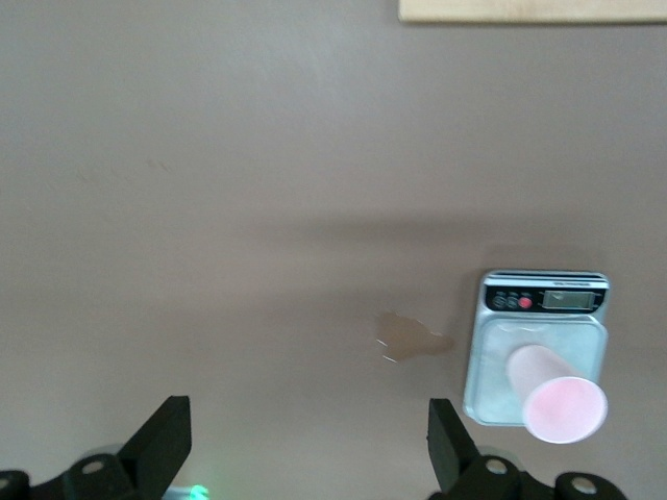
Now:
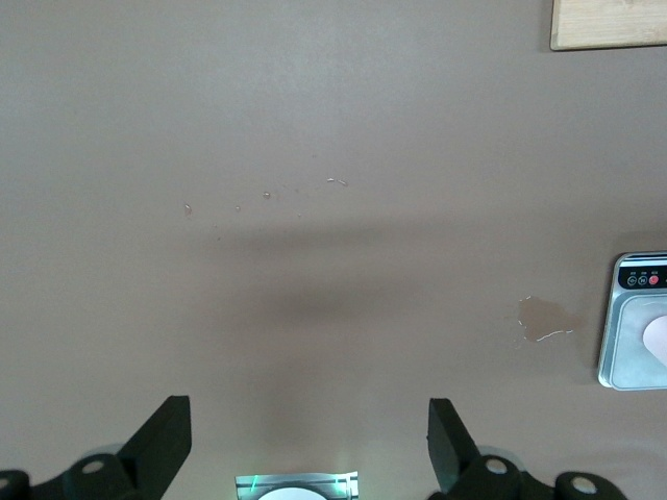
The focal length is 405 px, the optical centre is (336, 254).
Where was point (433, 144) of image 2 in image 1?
[265, 128]
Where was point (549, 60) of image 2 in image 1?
[400, 36]
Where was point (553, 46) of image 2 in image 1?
[399, 16]
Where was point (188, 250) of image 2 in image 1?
[0, 231]
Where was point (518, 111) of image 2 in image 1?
[364, 95]
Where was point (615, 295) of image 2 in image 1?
[480, 316]
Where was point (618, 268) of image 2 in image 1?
[484, 285]
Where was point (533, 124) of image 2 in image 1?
[382, 111]
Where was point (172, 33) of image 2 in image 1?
out of view
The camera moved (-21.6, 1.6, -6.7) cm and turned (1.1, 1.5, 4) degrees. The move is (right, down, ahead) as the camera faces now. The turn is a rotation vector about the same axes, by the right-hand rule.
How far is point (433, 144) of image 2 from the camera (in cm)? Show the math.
In image 1: (265, 128)
Lens distortion: small
Without the rotation = (265, 128) rotated by (-1.1, -1.5, -4) degrees = (246, 141)
Parallax in x = 246 - 433 = -187 px
Pixels from centre = 246 - 336 = -90 px
Depth = (focal length * move right - pixels from centre * move ahead) / parallax = (405 * (-21.6) - (-90) * (-6.7)) / (-187) = (-8748 - 603) / (-187) = -9351 / (-187) = 50.0 cm
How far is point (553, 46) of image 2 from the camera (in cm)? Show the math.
In image 1: (399, 16)
Lens distortion: small
Without the rotation = (399, 16) rotated by (-1.1, -1.5, -4) degrees = (371, 24)
Parallax in x = 371 - 553 = -182 px
Pixels from centre = 371 - 336 = 35 px
Depth = (focal length * move right - pixels from centre * move ahead) / parallax = (405 * (-21.6) - 35 * (-6.7)) / (-182) = (-8748 - (-234.5)) / (-182) = -8513.5 / (-182) = 46.8 cm
